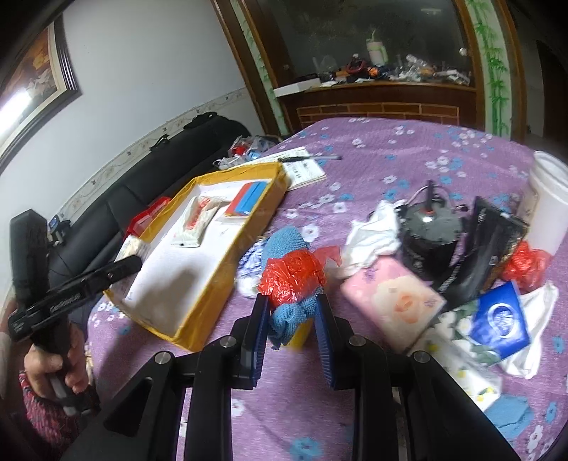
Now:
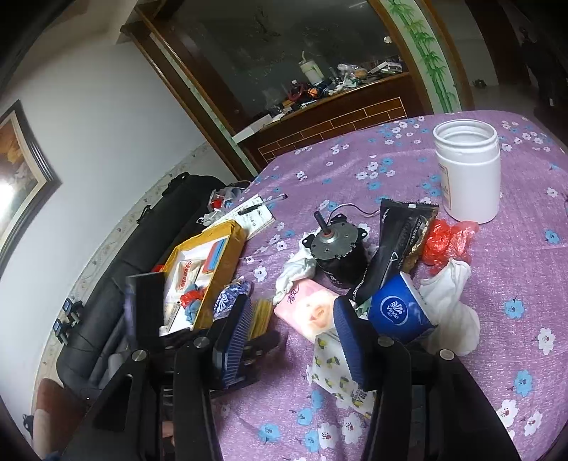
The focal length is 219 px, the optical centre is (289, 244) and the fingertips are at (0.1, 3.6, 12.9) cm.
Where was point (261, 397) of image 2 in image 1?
[300, 402]
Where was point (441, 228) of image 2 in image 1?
[525, 248]
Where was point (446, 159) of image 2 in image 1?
[543, 185]
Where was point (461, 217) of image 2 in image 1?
[537, 244]
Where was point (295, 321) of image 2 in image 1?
[374, 307]
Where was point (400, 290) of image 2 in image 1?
[510, 299]
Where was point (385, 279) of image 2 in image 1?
[480, 282]
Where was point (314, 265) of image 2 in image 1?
[402, 242]
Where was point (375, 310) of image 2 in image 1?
[482, 315]
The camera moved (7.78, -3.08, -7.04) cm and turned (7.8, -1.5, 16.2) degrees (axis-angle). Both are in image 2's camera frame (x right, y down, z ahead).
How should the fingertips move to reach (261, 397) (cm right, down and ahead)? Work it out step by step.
In image 1: (300, 402)
Lens distortion: too large to triangulate
Depth by eye ≈ 19.2 cm
Right of the camera ≈ -3.0 cm
Down from the camera ≈ 16.6 cm
From the fingertips = (right, down, depth) − fingertips = (-3.0, 16.6, 19.2) − (0.1, 3.6, 12.9) = (-3.1, 13.0, 6.3) cm
Would the fingertips close on that exact spot? no
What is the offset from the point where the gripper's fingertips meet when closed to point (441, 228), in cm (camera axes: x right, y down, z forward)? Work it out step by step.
In image 1: (525, 248)
Lens distortion: too large to triangulate
Depth by eye ≈ 18.7 cm
Right of the camera ≈ 15.8 cm
Down from the camera ≈ -1.6 cm
From the fingertips = (right, down, depth) − fingertips = (15.8, -1.6, 18.7) − (0.1, 3.6, 12.9) = (15.7, -5.2, 5.8) cm
Would the fingertips close on that exact spot? no
